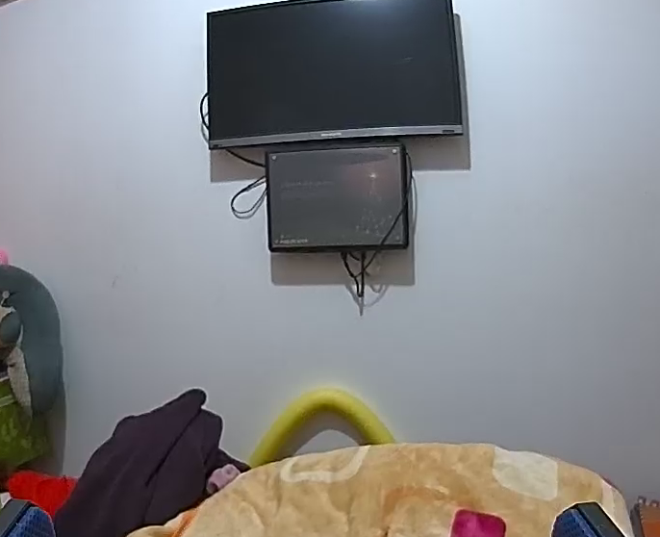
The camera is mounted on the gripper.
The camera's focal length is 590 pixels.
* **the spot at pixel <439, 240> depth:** 1.67 m.
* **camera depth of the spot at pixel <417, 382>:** 1.70 m.
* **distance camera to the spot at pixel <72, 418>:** 1.88 m.
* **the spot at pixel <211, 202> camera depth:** 1.78 m.
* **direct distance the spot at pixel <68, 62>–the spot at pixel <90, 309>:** 0.87 m.
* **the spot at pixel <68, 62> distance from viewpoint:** 1.85 m.
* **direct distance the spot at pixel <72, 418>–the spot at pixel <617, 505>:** 1.72 m.
